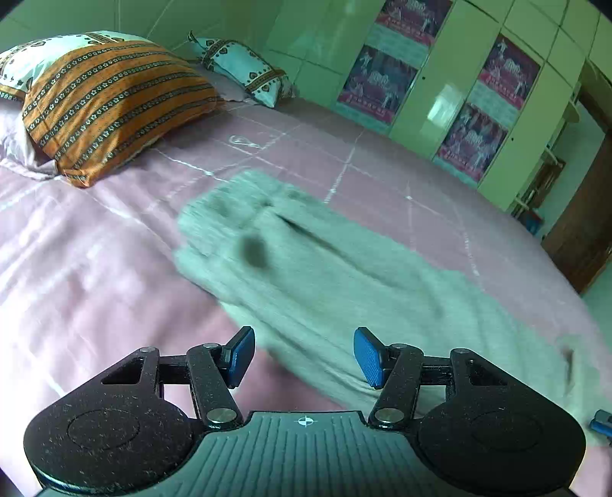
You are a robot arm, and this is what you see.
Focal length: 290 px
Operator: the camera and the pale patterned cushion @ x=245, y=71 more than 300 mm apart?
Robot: Yes
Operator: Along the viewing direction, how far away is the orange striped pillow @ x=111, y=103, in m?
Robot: Approximately 0.235 m
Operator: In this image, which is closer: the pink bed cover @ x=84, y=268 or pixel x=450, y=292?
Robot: The pink bed cover @ x=84, y=268
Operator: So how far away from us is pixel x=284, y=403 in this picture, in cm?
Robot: Approximately 15.2 cm
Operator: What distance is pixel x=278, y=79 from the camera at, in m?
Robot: Approximately 0.767 m
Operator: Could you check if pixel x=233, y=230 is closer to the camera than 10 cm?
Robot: No
